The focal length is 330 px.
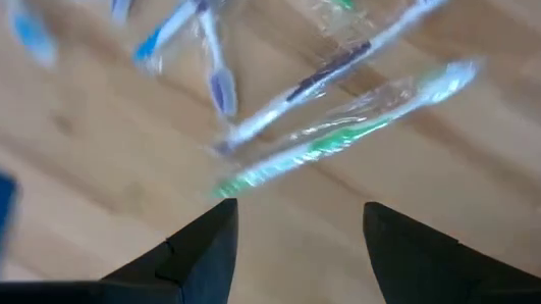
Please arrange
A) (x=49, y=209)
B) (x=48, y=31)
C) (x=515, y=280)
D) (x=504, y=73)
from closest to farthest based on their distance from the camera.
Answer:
(x=515, y=280) < (x=504, y=73) < (x=48, y=31) < (x=49, y=209)

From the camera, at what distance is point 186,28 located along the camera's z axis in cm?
21.2

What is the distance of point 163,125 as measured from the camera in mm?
237

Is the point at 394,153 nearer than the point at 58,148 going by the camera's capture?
Yes

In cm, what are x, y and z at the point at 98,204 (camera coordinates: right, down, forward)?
(-13.8, 4.2, 26.2)

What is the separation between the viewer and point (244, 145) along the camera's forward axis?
230 millimetres

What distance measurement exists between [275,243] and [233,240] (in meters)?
0.16

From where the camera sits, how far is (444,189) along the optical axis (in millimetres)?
221

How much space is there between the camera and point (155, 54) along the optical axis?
0.22 m

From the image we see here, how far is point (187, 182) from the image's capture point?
246mm

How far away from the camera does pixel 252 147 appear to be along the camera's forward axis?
230mm

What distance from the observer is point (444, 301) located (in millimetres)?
65

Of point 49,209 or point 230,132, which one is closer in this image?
point 230,132

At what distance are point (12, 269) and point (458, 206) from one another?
1.220ft

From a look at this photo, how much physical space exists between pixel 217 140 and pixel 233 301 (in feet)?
0.44

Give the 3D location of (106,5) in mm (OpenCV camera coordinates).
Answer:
(-109, -97, 220)

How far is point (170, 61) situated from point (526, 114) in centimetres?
23.1
